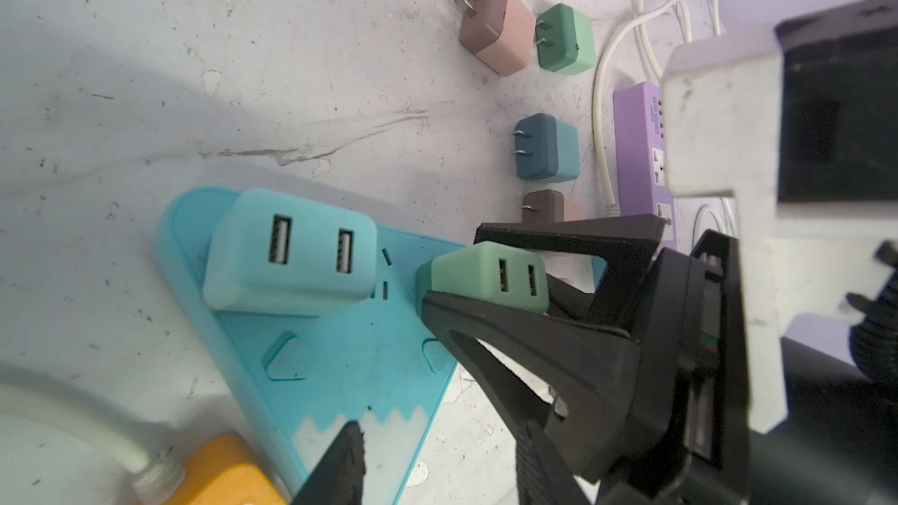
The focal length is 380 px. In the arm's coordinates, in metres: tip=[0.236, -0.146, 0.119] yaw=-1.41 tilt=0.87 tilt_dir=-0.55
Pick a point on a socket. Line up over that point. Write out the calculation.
Socket: at (349, 358)
Spot straight below the gripper: (343, 395)
Offset right in the picture ≈ 0.003 m
Offset up in the picture ≈ 0.012 m
Picture right, in the arm's axes = (cos(yaw), sin(yaw)) = (cos(-1.41), sin(-1.41)) = (0.160, -0.987)
Picture up, in the arm's axes = (-sin(yaw), cos(yaw)) = (0.987, 0.160)
Move = offset right × picture right + offset up × picture up = 0.003 × (0.160, -0.987) + 0.012 × (0.987, 0.160) = (0.012, -0.001) m
Target = tip + move = (0.236, -0.146) + (0.012, -0.001) = (0.248, -0.147) m
Distance to move = √(0.012² + (-0.001)²) = 0.012 m
Lined up before moving (within 0.02 m)? 0.012 < 0.02, so yes
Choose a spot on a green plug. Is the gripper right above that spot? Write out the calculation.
Green plug: at (485, 277)
Spot straight below the gripper: (343, 395)
Offset right in the picture ≈ 0.041 m
Offset up in the picture ≈ 0.041 m
Picture right, in the arm's axes = (cos(yaw), sin(yaw)) = (cos(-1.41), sin(-1.41)) = (0.160, -0.987)
Picture up, in the arm's axes = (-sin(yaw), cos(yaw)) = (0.987, 0.160)
Move = offset right × picture right + offset up × picture up = 0.041 × (0.160, -0.987) + 0.041 × (0.987, 0.160) = (0.047, -0.034) m
Target = tip + move = (0.236, -0.146) + (0.047, -0.034) = (0.283, -0.180) m
Distance to move = √(0.047² + (-0.034)²) = 0.058 m
Lined up (within 0.02 m)? 0.058 ≥ 0.02, so no
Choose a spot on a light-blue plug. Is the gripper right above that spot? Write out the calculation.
Light-blue plug: at (291, 260)
Spot straight below the gripper: (343, 395)
Offset right in the picture ≈ -0.029 m
Offset up in the picture ≈ 0.044 m
Picture right, in the arm's axes = (cos(yaw), sin(yaw)) = (cos(-1.41), sin(-1.41)) = (0.160, -0.987)
Picture up, in the arm's axes = (-sin(yaw), cos(yaw)) = (0.987, 0.160)
Move = offset right × picture right + offset up × picture up = -0.029 × (0.160, -0.987) + 0.044 × (0.987, 0.160) = (0.039, 0.036) m
Target = tip + move = (0.236, -0.146) + (0.039, 0.036) = (0.275, -0.110) m
Distance to move = √(0.039² + 0.036²) = 0.053 m
Lined up (within 0.02 m)? 0.053 ≥ 0.02, so no
